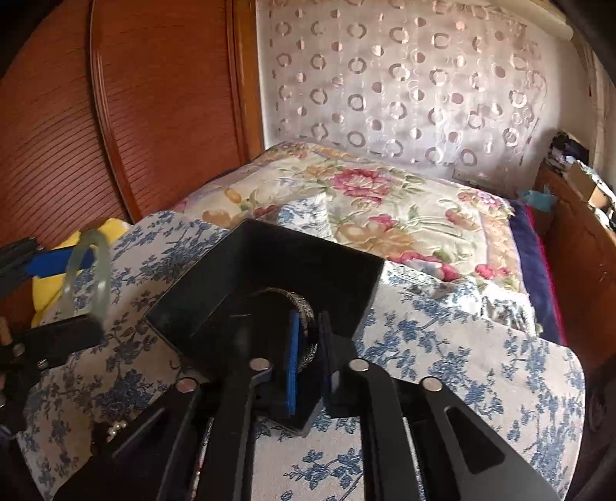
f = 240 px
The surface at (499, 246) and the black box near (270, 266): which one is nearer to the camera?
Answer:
The black box near (270, 266) is nearer.
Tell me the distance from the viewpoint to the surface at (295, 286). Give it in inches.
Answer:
8.1 in from the camera.
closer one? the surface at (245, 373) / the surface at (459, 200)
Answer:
the surface at (245, 373)
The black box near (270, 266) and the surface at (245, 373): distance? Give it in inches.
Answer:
Roughly 5.8 in in a straight line.
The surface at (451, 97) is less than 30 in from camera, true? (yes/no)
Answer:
no
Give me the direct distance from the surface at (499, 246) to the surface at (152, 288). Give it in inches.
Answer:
That's roughly 39.5 in.
